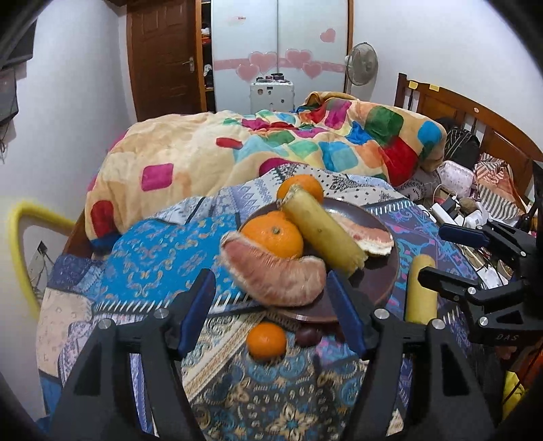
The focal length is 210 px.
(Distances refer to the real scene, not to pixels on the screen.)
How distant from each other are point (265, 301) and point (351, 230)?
5.18 inches

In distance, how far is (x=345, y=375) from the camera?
134mm

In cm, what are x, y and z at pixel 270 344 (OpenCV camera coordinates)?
(-0.2, 9.9, 14.4)

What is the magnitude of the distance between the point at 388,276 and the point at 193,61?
8.677 ft

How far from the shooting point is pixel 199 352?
15.6cm

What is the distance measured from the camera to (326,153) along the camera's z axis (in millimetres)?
570

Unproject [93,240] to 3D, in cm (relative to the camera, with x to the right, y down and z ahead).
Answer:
(-52.6, 6.4, 44.2)

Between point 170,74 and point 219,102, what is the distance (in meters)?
0.891

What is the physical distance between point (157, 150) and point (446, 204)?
0.977 metres

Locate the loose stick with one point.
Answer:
[421,288]

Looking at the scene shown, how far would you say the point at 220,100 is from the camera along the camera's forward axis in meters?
1.711

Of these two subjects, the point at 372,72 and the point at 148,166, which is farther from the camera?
the point at 372,72

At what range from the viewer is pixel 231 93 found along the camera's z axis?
169.2 cm

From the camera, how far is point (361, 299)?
84 millimetres

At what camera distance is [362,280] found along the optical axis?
0.203 meters

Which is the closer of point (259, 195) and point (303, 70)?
point (259, 195)

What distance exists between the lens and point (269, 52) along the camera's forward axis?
1504 millimetres

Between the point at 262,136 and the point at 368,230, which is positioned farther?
the point at 262,136
